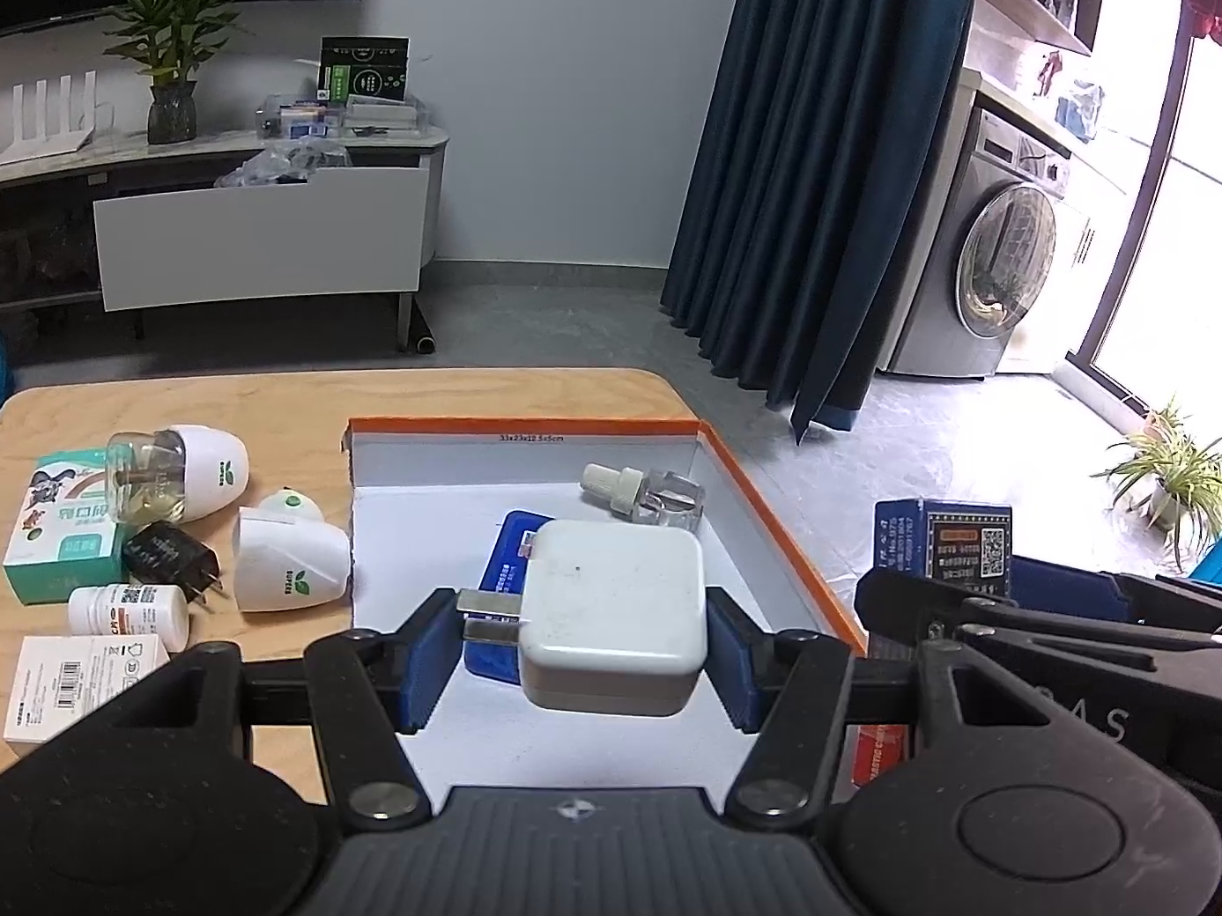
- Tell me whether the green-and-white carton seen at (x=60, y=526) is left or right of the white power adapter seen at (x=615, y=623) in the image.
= left
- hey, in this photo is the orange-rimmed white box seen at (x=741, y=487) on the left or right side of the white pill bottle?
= right
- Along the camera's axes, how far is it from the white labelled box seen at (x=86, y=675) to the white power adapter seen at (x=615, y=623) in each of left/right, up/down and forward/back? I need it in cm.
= 22 to the right / 6 up / 8 back
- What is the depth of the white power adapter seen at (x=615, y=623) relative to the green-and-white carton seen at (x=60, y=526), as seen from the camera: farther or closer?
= closer
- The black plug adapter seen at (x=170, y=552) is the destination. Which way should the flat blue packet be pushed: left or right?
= left
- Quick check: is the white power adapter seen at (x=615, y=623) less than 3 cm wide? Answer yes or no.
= No.
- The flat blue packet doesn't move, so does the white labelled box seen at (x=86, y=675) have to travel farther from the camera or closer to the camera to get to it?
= farther
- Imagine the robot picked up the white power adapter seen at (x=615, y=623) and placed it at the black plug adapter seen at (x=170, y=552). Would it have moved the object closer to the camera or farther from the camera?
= farther
